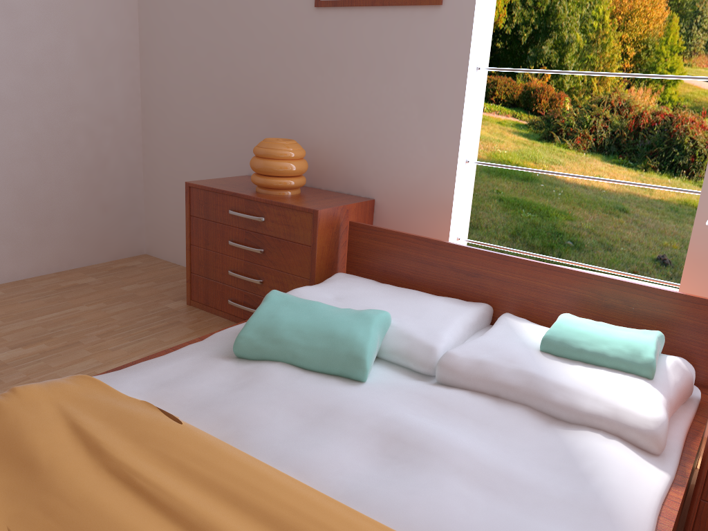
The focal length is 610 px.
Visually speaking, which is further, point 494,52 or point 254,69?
point 494,52

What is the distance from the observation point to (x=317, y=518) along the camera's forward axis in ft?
3.68

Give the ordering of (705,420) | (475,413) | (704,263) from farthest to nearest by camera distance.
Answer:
(704,263) > (705,420) > (475,413)

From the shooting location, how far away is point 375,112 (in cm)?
270

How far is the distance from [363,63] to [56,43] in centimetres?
166

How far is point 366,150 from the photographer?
2.77 metres

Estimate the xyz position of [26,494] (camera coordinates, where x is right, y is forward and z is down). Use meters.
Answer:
(-0.62, 1.16, 0.43)

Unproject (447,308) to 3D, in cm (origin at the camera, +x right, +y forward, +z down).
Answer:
(33, 213, 15)

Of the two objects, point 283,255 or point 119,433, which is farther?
point 283,255

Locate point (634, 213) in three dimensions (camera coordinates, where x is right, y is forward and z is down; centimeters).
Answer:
(188, 410, -35)

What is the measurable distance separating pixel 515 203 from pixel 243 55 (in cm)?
229

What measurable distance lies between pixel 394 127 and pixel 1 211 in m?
2.05

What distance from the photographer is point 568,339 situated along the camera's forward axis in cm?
178

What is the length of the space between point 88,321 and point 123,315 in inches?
6.2

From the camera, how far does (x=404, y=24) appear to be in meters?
2.54

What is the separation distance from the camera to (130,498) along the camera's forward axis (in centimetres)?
116

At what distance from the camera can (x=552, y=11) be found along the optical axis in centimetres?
407

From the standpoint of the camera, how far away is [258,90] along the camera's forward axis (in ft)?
10.1

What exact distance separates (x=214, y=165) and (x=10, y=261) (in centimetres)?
117

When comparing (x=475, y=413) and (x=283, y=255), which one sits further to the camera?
(x=283, y=255)

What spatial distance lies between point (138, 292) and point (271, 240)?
3.21 feet

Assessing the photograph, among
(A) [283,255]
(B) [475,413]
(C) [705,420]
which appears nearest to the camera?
(B) [475,413]

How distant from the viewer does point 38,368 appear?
2.34 metres
